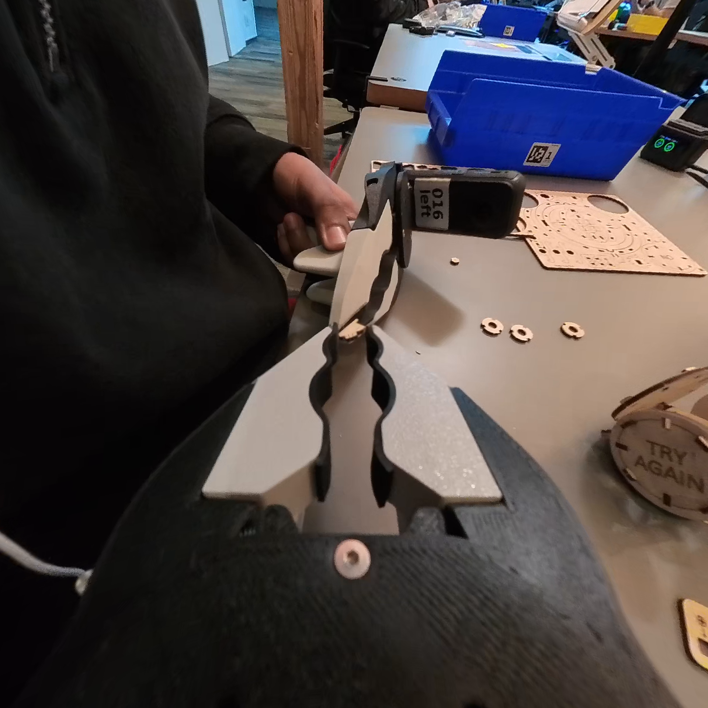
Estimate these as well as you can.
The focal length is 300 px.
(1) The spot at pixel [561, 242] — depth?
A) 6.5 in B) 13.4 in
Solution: B
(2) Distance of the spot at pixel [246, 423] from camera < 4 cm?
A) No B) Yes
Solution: A
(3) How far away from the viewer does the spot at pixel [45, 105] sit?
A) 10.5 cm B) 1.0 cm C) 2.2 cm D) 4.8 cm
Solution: A
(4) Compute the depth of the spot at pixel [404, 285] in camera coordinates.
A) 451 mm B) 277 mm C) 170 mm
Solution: B
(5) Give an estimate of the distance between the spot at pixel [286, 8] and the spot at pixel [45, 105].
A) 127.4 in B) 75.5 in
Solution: B
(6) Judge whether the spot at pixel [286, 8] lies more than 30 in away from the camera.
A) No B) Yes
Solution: B
